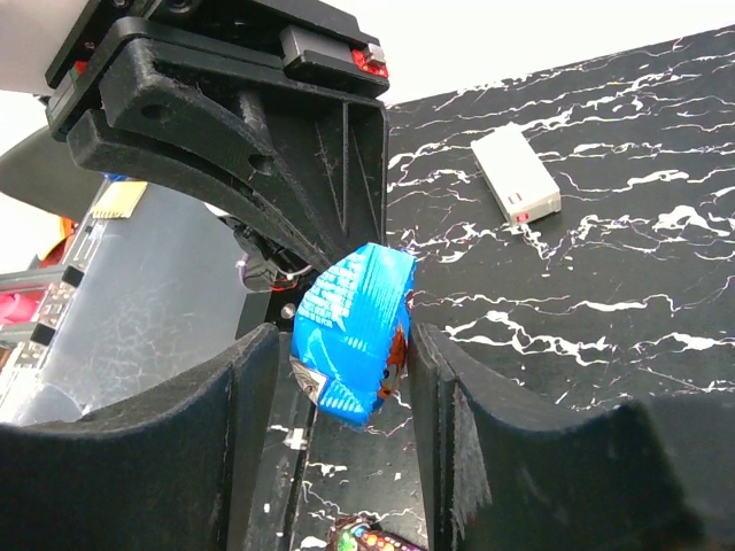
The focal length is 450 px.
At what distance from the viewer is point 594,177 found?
480 mm

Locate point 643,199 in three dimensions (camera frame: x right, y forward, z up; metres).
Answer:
(0.275, 0.447, 0.080)

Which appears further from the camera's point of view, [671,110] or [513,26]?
[513,26]

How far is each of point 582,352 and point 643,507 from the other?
40.3 cm

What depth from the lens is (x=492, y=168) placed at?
0.494 meters

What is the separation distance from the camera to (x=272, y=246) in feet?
1.550

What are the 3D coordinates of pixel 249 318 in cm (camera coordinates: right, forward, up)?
(-15.0, 57.1, -4.9)

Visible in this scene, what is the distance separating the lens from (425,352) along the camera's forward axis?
0.379 feet

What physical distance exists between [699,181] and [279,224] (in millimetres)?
451

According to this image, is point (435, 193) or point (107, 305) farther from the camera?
point (107, 305)

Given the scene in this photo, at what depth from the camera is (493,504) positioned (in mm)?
64

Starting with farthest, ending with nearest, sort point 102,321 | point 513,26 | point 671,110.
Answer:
point 102,321 → point 513,26 → point 671,110

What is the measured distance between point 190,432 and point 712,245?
1.559 ft

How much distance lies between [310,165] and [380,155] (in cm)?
3.4

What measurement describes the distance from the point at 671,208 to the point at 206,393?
48.3 centimetres

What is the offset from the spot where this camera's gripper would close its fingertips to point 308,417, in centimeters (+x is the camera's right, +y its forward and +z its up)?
(-5.5, 32.6, -12.8)

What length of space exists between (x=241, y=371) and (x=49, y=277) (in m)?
0.869

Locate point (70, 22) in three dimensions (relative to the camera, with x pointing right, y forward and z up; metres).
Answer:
(-0.077, 0.116, 0.067)

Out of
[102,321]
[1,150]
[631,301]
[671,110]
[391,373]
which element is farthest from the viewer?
[1,150]

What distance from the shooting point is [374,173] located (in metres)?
0.185

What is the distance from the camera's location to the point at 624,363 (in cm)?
38.2

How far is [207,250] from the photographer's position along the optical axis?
0.675 m

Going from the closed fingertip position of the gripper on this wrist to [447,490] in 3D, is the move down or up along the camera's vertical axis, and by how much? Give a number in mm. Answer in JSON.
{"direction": "down", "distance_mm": 26}

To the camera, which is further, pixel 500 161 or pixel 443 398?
pixel 500 161

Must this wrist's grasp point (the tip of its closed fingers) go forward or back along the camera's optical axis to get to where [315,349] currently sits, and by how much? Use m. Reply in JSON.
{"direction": "back", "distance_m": 0.025}

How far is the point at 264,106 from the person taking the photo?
14.5 cm

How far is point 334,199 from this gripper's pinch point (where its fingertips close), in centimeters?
5.1
